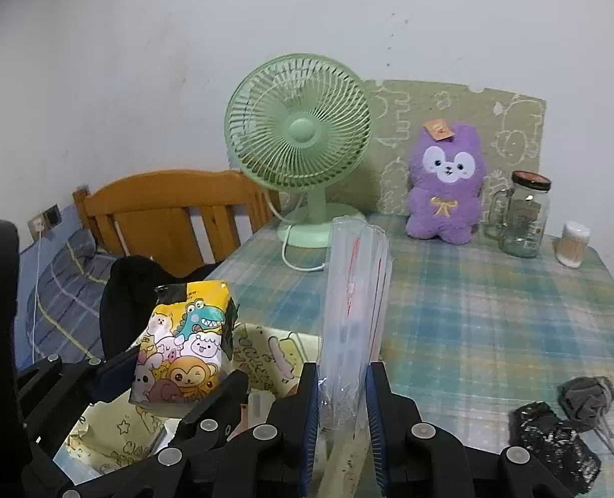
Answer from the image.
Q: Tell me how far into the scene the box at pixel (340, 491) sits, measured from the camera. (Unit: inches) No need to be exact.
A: 5 in
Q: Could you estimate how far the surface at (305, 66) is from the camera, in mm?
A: 376 mm
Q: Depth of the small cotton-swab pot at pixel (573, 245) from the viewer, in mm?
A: 383 mm
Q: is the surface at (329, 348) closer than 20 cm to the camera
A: yes
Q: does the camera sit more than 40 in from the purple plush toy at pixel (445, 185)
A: no
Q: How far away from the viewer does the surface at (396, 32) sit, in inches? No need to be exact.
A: 18 in
